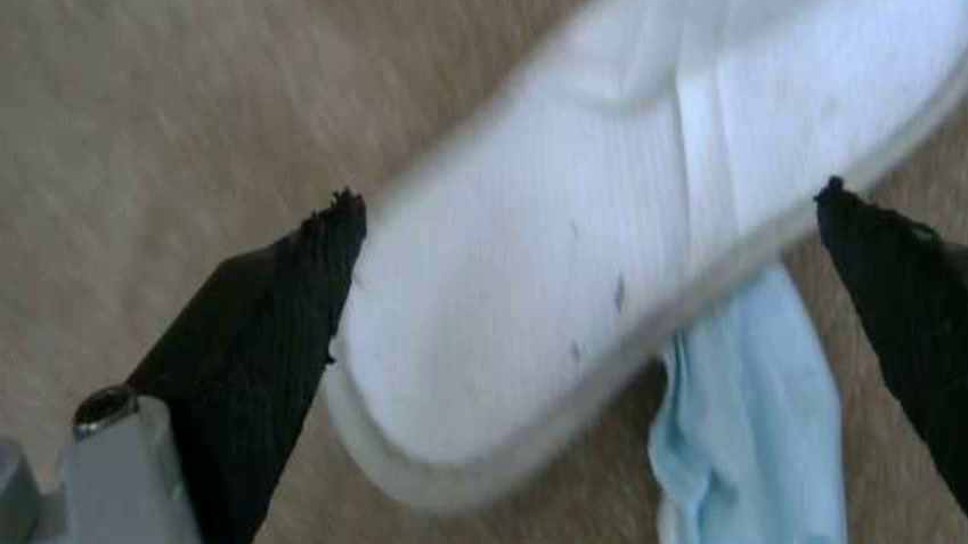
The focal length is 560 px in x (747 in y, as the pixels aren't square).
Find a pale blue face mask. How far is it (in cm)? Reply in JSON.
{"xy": [747, 425], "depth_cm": 15.8}
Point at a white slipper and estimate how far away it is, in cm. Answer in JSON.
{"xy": [815, 3], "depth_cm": 19.6}
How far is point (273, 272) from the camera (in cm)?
8.6
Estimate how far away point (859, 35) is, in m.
0.19
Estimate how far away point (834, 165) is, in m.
0.18
